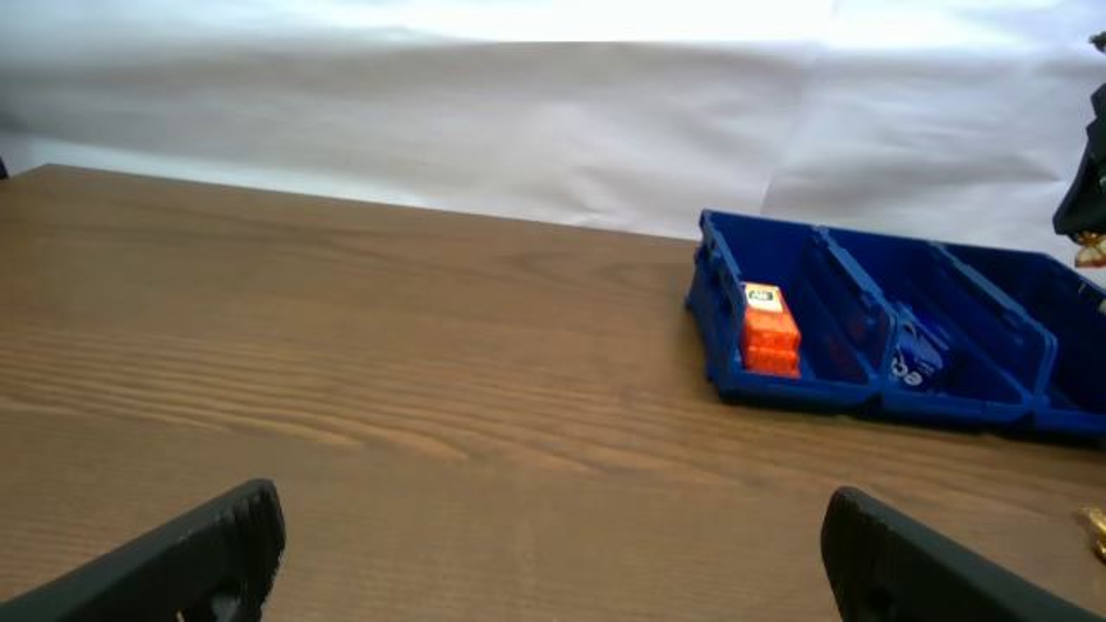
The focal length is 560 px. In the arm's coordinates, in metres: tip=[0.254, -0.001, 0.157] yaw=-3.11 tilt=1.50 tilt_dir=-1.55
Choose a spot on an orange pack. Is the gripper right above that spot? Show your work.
Orange pack: at (769, 330)
Where the gripper would land: below the picture
Gap right in the picture ≈ 0.159 m
Gap up in the picture ≈ 0.277 m
Picture right, in the arm's axes = (cos(yaw), sin(yaw)) = (cos(-3.11), sin(-3.11)) = (-1.000, -0.032)
Picture up, in the arm's axes = (-sin(yaw), cos(yaw)) = (0.032, -1.000)
Move = gap right × picture right + gap up × picture up = 0.159 × (-1.000, -0.032) + 0.277 × (0.032, -1.000) = (-0.150, -0.282) m
New position = tip + move = (0.254, -0.001) + (-0.150, -0.282) = (0.104, -0.283) m
Distance to move = √((-0.150)² + (-0.282)²) = 0.319 m
Lined up (within 0.02 m)? 0.319 ≥ 0.02, so no
